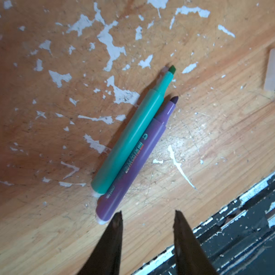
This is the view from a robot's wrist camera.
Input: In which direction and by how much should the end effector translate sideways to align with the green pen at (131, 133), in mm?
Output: Something like 11 millimeters to the left.
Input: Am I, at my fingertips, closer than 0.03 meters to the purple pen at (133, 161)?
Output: No.
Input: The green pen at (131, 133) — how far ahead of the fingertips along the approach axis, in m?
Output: Roughly 0.055 meters ahead of the tips.
